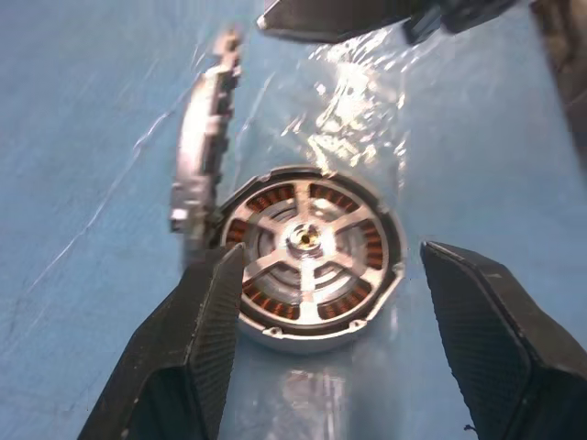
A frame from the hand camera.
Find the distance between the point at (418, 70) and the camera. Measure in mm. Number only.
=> 300
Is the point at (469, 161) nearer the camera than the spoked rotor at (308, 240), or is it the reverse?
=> spoked rotor at (308, 240)
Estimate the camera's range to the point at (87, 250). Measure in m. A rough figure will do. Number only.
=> 0.20
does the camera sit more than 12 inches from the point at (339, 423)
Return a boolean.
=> False
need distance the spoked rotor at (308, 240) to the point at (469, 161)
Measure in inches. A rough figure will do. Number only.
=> 5
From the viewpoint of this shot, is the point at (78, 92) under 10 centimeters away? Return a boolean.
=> False
